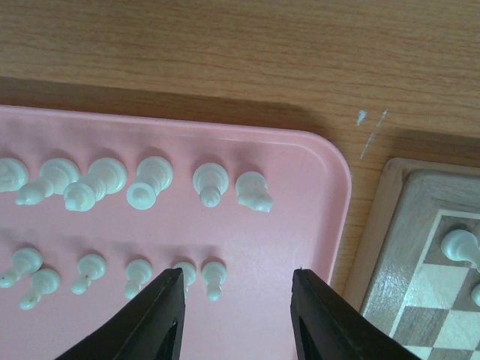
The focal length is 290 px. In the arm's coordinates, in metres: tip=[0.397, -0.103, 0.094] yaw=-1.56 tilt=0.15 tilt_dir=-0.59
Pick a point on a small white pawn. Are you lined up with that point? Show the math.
Small white pawn: at (46, 280)
Where the gripper would land: (227, 200)
Offset right in the picture ≈ -0.108 m
Offset up in the picture ≈ -0.046 m
Picture right, in the arm's axes = (cos(yaw), sin(yaw)) = (cos(-1.56), sin(-1.56)) = (0.011, -1.000)
Picture up, in the arm's axes = (-sin(yaw), cos(yaw)) = (1.000, 0.011)
Move = offset right × picture right + offset up × picture up = -0.108 × (0.011, -1.000) + (-0.046) × (1.000, 0.011) = (-0.047, 0.107) m
Goal = tip + move = (0.397, -0.103) + (-0.047, 0.107) = (0.350, 0.004) m
Length of the move = √((-0.047)² + 0.107²) = 0.117 m
Lined up (within 0.02 m)? 0.117 ≥ 0.02, so no
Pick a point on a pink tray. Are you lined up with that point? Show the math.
Pink tray: at (260, 247)
Where the gripper would land: (227, 200)
Offset right in the picture ≈ 0.021 m
Offset up in the picture ≈ -0.032 m
Picture right, in the arm's axes = (cos(yaw), sin(yaw)) = (cos(-1.56), sin(-1.56)) = (0.011, -1.000)
Picture up, in the arm's axes = (-sin(yaw), cos(yaw)) = (1.000, 0.011)
Move = offset right × picture right + offset up × picture up = 0.021 × (0.011, -1.000) + (-0.032) × (1.000, 0.011) = (-0.032, -0.021) m
Goal = tip + move = (0.397, -0.103) + (-0.032, -0.021) = (0.365, -0.124) m
Length of the move = √((-0.032)² + (-0.021)²) = 0.038 m
Lined up (within 0.02 m)? 0.038 ≥ 0.02, so no
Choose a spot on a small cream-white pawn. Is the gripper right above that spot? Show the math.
Small cream-white pawn: at (139, 269)
Where the gripper would land: (227, 200)
Offset right in the picture ≈ -0.052 m
Offset up in the picture ≈ -0.041 m
Picture right, in the arm's axes = (cos(yaw), sin(yaw)) = (cos(-1.56), sin(-1.56)) = (0.011, -1.000)
Picture up, in the arm's axes = (-sin(yaw), cos(yaw)) = (1.000, 0.011)
Move = offset right × picture right + offset up × picture up = -0.052 × (0.011, -1.000) + (-0.041) × (1.000, 0.011) = (-0.042, 0.052) m
Goal = tip + move = (0.397, -0.103) + (-0.042, 0.052) = (0.355, -0.051) m
Length of the move = √((-0.042)² + 0.052²) = 0.067 m
Lined up (within 0.02 m)? 0.067 ≥ 0.02, so no
